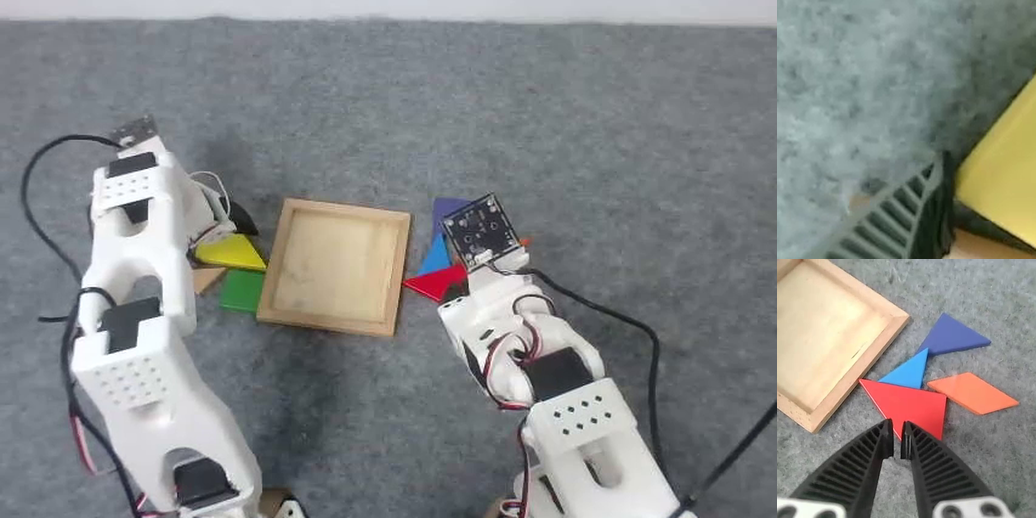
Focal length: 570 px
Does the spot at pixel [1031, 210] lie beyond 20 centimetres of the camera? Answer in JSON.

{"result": false}

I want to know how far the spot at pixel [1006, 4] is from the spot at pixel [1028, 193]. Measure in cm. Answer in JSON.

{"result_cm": 3.8}

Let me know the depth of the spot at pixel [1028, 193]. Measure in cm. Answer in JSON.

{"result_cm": 11.4}

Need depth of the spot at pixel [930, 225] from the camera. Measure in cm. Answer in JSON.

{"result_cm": 10.7}

